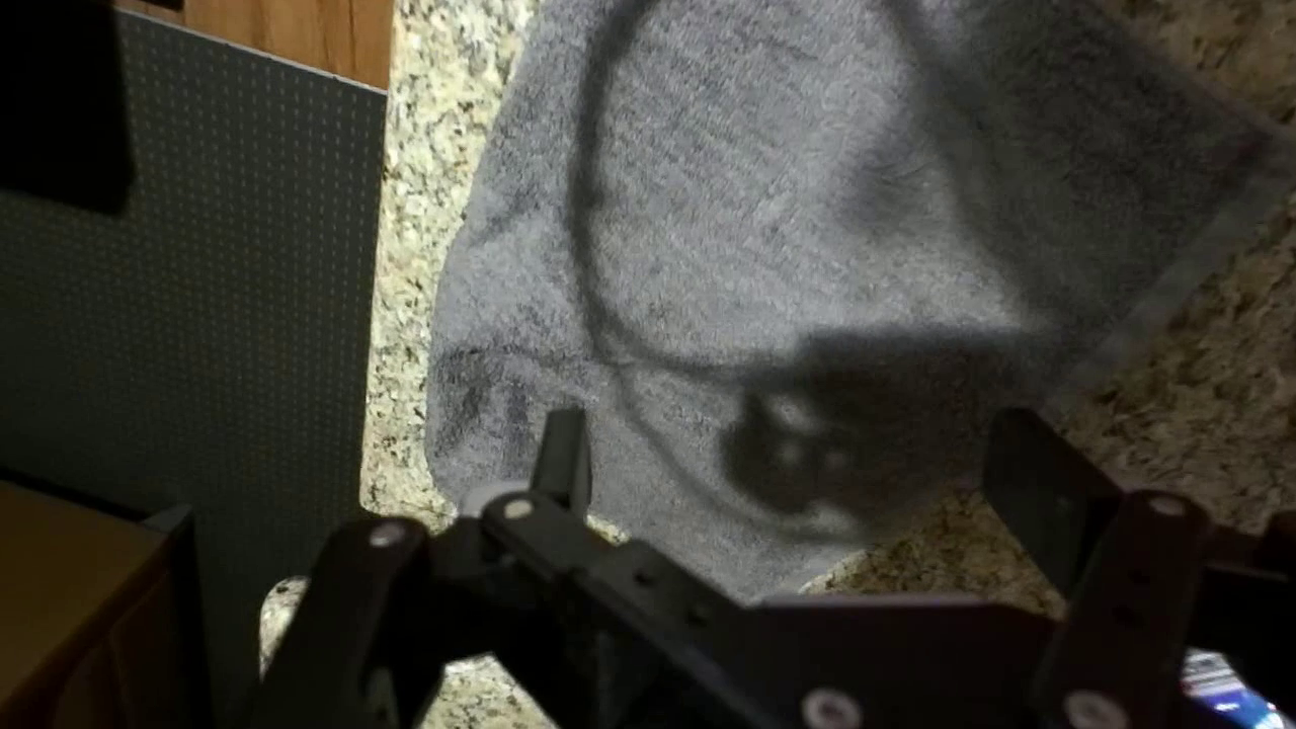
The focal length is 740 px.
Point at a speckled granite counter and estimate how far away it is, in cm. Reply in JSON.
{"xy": [415, 233], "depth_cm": 40.7}
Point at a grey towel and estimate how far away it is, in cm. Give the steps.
Pixel: (770, 203)
Edge pixels: (437, 299), (1184, 299)
Apparent span = 1184 - 437 = 747 px
Physical span ≈ 38.1 cm
Distance from the camera = focal length * physical span / apparent span = 740 * 38.1 / 747 = 37.7 cm
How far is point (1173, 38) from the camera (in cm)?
30.7
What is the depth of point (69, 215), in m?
1.43
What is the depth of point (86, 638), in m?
1.70
